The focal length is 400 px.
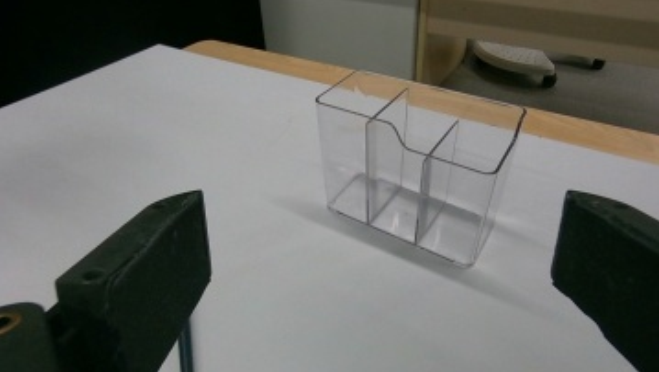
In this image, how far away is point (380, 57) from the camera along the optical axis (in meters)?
1.615

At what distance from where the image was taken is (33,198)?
14.69 inches

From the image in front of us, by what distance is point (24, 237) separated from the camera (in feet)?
1.095

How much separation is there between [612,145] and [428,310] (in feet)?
0.990

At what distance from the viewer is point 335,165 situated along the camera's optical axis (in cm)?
30.1

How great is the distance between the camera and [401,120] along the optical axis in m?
0.292

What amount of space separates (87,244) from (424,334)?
0.874 ft

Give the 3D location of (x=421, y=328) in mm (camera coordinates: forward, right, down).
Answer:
(244, 57, 88)

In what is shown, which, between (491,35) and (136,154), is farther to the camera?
(491,35)

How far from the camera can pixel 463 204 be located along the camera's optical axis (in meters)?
0.245

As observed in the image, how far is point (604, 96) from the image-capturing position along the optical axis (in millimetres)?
1618

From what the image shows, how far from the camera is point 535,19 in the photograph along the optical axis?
1.259m

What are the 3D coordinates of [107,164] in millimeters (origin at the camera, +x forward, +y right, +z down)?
(410, -224, -22)

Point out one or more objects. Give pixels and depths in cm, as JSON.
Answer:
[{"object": "organizer", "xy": [415, 171], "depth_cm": 25.3}]

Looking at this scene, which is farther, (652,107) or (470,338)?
(652,107)

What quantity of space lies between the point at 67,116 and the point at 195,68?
0.584ft

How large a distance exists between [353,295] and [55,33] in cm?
132.1

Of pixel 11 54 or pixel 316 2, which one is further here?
pixel 316 2
